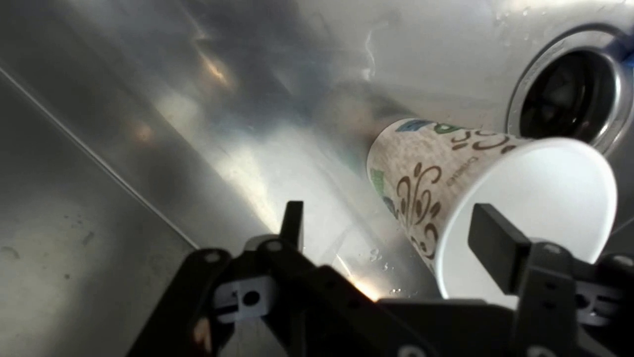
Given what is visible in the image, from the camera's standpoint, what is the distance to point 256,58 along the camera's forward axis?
0.692 feet

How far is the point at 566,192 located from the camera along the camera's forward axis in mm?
173

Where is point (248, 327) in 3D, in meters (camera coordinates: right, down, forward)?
(-0.048, 0.100, 0.246)

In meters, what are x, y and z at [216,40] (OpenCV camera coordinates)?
(-0.058, -0.078, 0.203)

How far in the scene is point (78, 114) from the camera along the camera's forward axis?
20.0 centimetres

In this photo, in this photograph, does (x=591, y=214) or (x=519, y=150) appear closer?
(x=519, y=150)

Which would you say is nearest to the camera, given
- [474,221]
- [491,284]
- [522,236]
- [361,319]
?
[361,319]

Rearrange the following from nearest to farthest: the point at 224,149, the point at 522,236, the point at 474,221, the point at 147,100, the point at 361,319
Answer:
the point at 361,319 → the point at 522,236 → the point at 474,221 → the point at 147,100 → the point at 224,149

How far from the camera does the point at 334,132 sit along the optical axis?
0.238 m

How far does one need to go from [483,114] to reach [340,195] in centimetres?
11.7

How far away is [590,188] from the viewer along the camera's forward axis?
0.524ft

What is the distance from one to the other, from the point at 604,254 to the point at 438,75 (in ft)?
0.815

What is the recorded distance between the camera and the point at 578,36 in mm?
255

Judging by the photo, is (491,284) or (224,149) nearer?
(491,284)

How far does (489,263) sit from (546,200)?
0.213 ft

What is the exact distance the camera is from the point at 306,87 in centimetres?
22.4

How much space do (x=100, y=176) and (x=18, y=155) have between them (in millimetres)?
38

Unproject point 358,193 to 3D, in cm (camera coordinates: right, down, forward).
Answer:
(2.8, 0.9, 25.9)

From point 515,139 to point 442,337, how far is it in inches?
3.90

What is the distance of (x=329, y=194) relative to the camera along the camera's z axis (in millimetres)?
254

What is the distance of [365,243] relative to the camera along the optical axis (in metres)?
0.277

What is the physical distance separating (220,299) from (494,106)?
0.235 metres

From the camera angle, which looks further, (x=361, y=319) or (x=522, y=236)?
(x=522, y=236)
